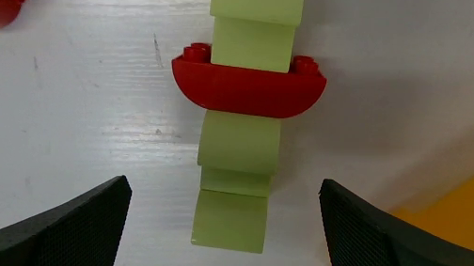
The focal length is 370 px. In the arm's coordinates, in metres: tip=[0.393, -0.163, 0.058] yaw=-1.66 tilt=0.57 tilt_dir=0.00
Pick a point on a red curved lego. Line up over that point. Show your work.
Red curved lego: at (216, 86)
Going straight down, the gripper lands at: (226, 171)
Error right in the picture ~ -0.003 m
Error up in the picture ~ 0.038 m
Picture right, in the arm's axes = (cos(yaw), sin(yaw)) = (cos(-1.66), sin(-1.66)) = (-0.089, -0.996)
Picture up, in the arm's axes = (-sin(yaw), cos(yaw)) = (0.996, -0.089)
Move = error right * picture right + error up * picture up = -0.003 * (-0.089, -0.996) + 0.038 * (0.996, -0.089) = (0.038, 0.000) m
New position = tip + move = (0.393, -0.163) + (0.038, 0.000) = (0.431, -0.163) m
Distance to move = sqrt(0.038**2 + 0.000**2) = 0.038 m
Lined up before moving (within 0.02 m)? 0.038 >= 0.02, so no
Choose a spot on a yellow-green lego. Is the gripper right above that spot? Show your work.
Yellow-green lego: at (256, 6)
Going straight down, the gripper lands at: (226, 171)
Error right in the picture ~ 0.012 m
Error up in the picture ~ 0.068 m
Picture right, in the arm's axes = (cos(yaw), sin(yaw)) = (cos(-1.66), sin(-1.66)) = (-0.089, -0.996)
Picture up, in the arm's axes = (-sin(yaw), cos(yaw)) = (0.996, -0.089)
Move = error right * picture right + error up * picture up = 0.012 * (-0.089, -0.996) + 0.068 * (0.996, -0.089) = (0.067, -0.018) m
New position = tip + move = (0.393, -0.163) + (0.067, -0.018) = (0.460, -0.181) m
Distance to move = sqrt(0.067**2 + (-0.018)**2) = 0.069 m
Lined up (within 0.02 m)? 0.069 >= 0.02, so no
